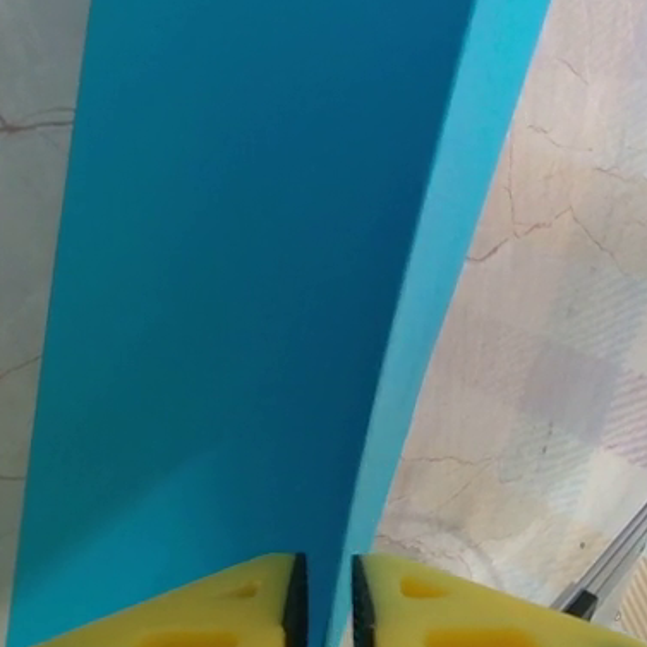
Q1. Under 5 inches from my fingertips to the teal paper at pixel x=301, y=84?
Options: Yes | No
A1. Yes

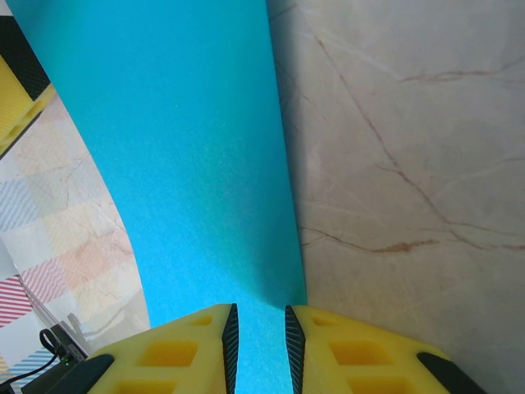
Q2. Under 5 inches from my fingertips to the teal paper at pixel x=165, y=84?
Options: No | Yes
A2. Yes

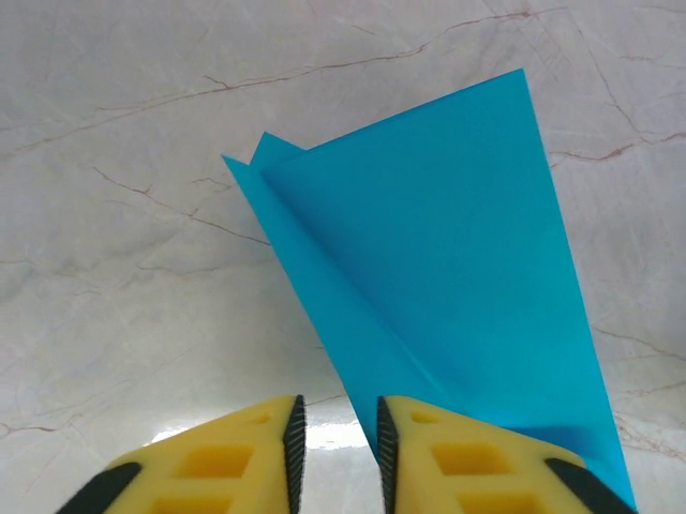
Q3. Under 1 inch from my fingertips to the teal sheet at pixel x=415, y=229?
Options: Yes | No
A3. No

